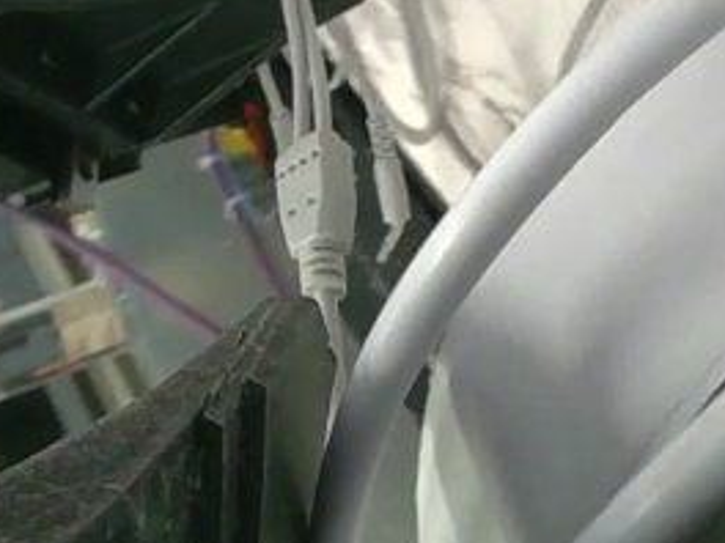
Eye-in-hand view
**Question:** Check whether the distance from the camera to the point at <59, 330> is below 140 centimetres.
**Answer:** yes

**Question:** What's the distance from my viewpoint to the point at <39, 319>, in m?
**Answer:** It's roughly 1.045 metres from the lens.

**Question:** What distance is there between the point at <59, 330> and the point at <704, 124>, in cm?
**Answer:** I'd say 96.9 centimetres.

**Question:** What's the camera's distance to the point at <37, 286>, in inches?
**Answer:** 102.7 inches or so.

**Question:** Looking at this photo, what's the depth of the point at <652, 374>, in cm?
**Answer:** Close to 11.5 centimetres.

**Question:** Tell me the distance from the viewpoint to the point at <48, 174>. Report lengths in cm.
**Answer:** About 33.3 centimetres from the camera.

